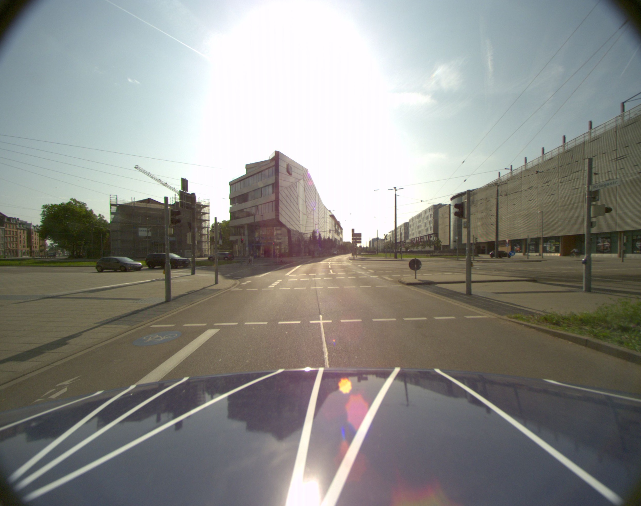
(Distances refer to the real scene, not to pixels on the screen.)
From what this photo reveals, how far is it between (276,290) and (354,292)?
351 cm

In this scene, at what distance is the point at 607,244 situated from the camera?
38921 mm

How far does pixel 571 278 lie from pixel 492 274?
3536 millimetres

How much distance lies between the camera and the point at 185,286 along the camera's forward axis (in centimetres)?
1153

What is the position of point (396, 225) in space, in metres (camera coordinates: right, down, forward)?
(13.30, -5.26, 39.86)

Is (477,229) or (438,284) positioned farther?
(477,229)

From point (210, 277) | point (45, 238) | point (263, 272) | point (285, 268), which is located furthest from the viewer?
point (45, 238)

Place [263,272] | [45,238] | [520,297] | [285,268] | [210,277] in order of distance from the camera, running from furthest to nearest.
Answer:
[45,238], [285,268], [263,272], [210,277], [520,297]

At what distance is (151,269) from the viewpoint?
24.0m

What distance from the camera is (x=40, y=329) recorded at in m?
4.99

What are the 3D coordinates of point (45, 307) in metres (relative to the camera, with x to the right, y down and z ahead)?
(-8.40, 1.58, 6.84)

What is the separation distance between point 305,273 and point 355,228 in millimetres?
30994

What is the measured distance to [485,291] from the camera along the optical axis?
8.66m

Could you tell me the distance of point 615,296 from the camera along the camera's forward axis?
7.46 meters

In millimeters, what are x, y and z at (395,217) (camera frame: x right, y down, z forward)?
(13062, -6693, 40003)

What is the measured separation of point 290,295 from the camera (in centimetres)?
894

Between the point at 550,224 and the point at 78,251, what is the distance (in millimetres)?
139667

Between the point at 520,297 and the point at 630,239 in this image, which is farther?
the point at 630,239

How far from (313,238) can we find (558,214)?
174 feet

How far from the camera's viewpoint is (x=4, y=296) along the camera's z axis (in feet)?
27.9

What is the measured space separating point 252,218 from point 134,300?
46.5 m

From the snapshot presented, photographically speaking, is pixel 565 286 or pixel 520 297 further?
pixel 565 286

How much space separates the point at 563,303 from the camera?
6664 millimetres
